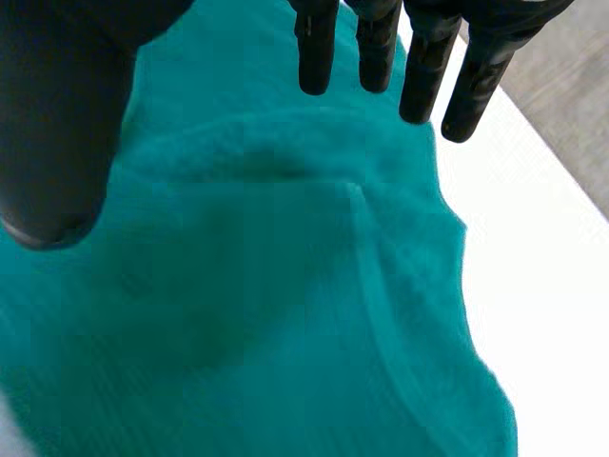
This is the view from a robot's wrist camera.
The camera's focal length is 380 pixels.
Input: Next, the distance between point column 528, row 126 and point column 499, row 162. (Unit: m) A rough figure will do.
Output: 0.23 m
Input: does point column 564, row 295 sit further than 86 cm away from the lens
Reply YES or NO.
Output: NO
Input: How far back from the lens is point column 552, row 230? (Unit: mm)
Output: 427 mm
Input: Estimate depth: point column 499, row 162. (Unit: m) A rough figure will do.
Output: 0.45 m
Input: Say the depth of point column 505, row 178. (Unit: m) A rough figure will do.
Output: 0.43 m
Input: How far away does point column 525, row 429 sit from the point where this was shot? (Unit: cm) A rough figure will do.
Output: 24 cm
